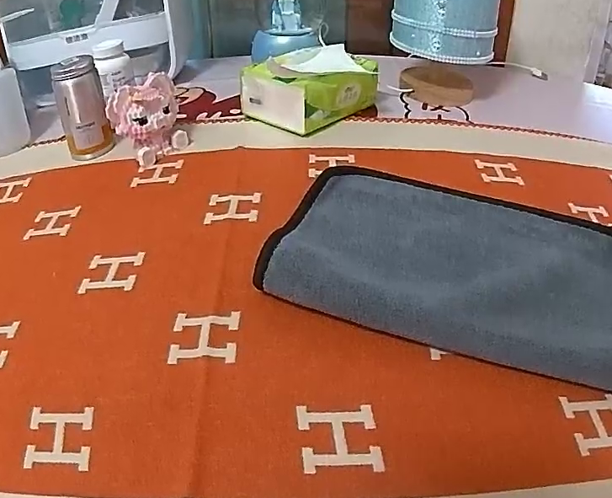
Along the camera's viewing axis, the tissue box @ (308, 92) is 0.519 m out.
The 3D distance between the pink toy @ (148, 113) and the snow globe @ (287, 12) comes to 0.262 m.
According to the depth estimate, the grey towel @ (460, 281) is 0.362 m from the camera.
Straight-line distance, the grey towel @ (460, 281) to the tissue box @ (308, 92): 0.264 m.
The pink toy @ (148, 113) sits 0.496 m from the camera.
